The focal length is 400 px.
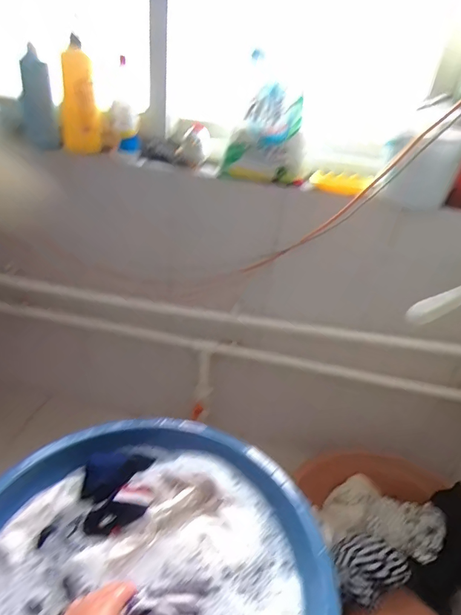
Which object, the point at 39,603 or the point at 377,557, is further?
the point at 377,557

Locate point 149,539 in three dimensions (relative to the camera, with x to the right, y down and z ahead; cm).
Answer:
(-11.5, 33.0, 57.3)

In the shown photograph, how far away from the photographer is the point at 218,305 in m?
0.999

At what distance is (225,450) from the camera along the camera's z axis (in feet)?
2.321

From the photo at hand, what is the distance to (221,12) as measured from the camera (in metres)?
0.879

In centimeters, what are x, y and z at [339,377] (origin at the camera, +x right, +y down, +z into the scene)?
(31.6, 20.4, 117.1)

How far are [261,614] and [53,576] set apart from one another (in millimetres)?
278

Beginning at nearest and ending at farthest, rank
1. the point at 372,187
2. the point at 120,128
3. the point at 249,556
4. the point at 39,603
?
the point at 39,603 < the point at 249,556 < the point at 372,187 < the point at 120,128

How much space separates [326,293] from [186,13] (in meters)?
0.672

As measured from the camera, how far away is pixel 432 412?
114.2cm

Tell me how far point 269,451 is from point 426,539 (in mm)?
534

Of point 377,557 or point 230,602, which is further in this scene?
point 377,557

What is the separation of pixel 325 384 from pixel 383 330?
0.280m

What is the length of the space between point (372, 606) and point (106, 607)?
1.835 feet

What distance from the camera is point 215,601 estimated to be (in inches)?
20.47

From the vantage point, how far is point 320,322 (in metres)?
1.019

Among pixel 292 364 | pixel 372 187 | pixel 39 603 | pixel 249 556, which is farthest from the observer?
pixel 292 364

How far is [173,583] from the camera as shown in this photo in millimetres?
537

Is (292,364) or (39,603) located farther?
(292,364)

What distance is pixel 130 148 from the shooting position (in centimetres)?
92.0

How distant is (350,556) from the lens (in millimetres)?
801

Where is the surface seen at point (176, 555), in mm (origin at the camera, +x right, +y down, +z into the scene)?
(-75, 348, 563)

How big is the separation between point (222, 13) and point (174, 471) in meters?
0.948
